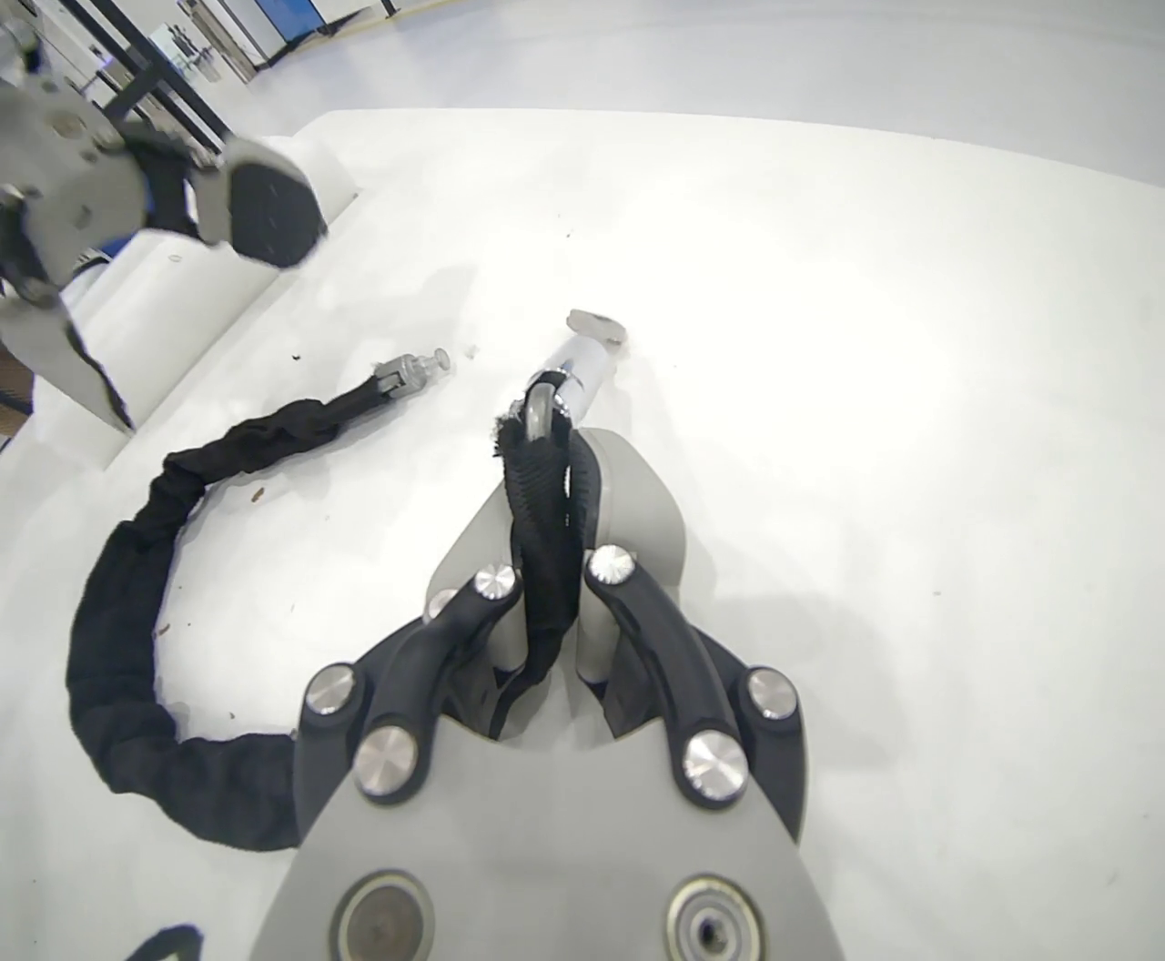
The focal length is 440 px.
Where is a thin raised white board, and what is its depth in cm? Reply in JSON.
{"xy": [182, 302], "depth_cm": 30.1}
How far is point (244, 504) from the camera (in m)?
0.23
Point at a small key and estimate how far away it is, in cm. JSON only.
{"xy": [598, 322], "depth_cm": 18.1}
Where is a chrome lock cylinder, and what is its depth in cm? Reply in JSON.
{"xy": [582, 366], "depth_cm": 14.0}
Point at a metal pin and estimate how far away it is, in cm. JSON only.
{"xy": [414, 369], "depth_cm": 21.0}
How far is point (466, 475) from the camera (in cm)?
18.1
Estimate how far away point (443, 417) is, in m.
0.20
